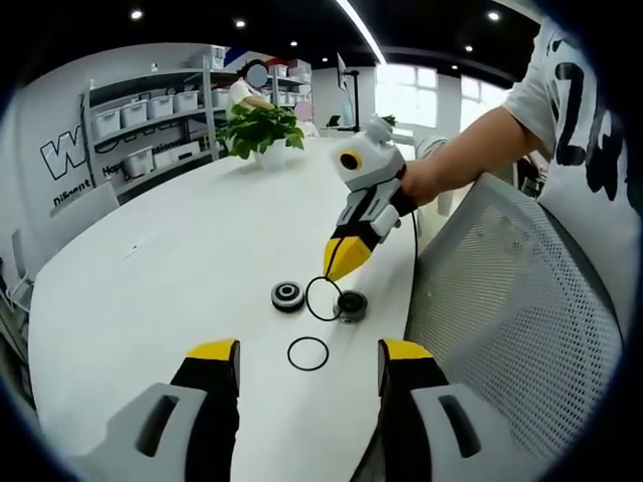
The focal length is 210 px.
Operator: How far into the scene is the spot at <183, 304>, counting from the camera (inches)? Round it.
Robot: Around 10 inches.
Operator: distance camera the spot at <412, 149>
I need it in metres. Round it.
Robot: 1.36 metres from the camera.
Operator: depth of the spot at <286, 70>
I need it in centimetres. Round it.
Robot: The depth is 303 centimetres.
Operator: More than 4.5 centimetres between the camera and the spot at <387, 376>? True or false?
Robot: true
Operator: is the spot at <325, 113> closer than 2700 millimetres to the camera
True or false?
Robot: false
